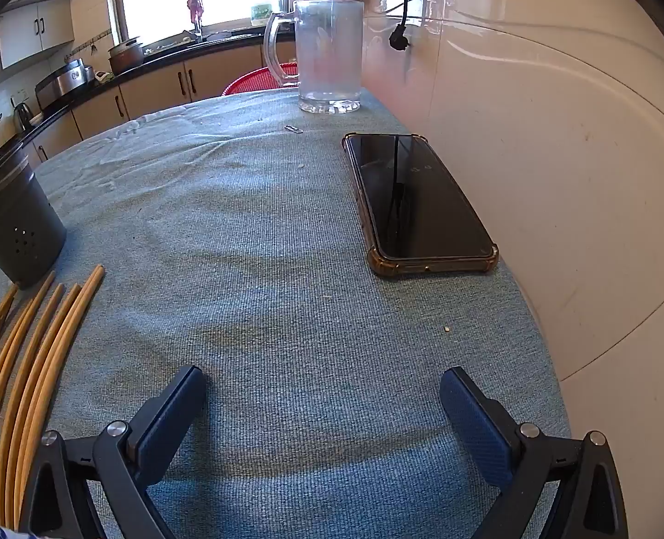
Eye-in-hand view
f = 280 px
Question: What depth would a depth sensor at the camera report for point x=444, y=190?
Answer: roughly 184 millimetres

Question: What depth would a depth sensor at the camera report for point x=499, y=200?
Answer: roughly 301 millimetres

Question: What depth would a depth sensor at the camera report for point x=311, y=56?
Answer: roughly 264 millimetres

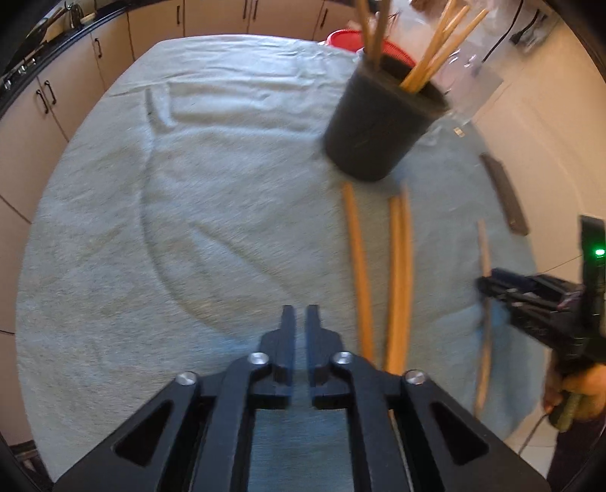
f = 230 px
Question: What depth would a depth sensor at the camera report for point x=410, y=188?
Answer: roughly 218 millimetres

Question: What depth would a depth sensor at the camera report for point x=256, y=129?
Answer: roughly 197 millimetres

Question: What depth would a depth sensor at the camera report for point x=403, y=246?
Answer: roughly 185 millimetres

